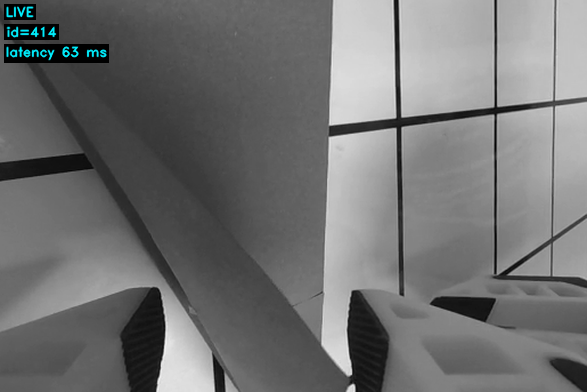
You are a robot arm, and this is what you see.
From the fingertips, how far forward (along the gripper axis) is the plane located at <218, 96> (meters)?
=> 0.051 metres
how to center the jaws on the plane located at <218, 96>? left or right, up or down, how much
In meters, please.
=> Left: 0.011 metres, then up: 0.028 metres
